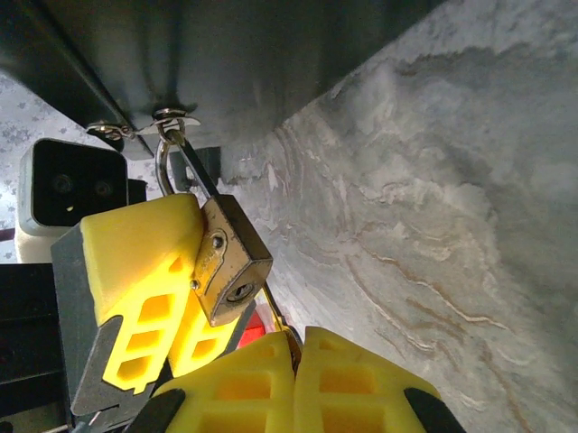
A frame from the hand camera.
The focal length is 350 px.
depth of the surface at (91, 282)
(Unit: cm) About 9.9 cm from the camera.
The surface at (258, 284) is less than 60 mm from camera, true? no
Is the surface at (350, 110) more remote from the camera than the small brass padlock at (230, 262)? yes
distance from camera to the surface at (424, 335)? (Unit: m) Roughly 0.097 m.
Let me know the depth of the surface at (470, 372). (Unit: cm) Close to 8.1 cm.
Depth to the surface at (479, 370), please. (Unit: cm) It's about 7.9 cm away.
